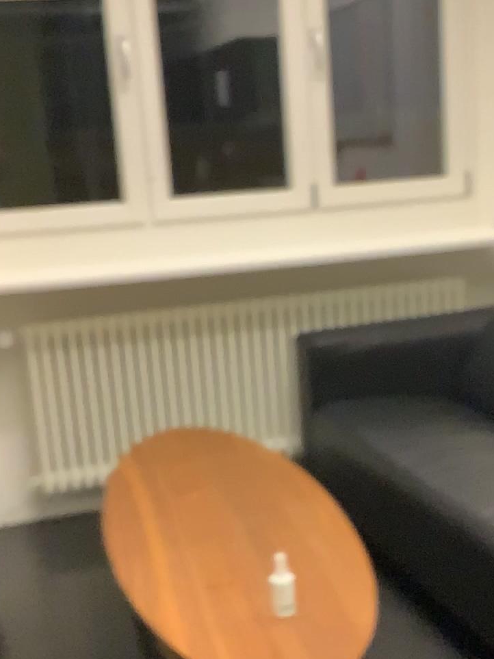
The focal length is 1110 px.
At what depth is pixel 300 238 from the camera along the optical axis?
4134mm

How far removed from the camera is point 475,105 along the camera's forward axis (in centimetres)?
423

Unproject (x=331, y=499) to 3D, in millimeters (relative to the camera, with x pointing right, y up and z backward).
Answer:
(268, -542, -3496)

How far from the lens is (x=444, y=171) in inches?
170

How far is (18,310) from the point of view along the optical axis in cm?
390

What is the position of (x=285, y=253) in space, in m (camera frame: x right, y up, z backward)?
(0.14, 0.27, -4.03)

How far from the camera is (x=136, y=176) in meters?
4.03

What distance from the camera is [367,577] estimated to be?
2326 millimetres

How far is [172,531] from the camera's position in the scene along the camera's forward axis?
2705mm

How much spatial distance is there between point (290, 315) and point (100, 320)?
687 millimetres

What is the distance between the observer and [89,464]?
398cm

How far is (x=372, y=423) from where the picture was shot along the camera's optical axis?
354cm

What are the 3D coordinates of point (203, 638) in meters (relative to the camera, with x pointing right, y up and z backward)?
(-0.08, -0.60, -2.14)
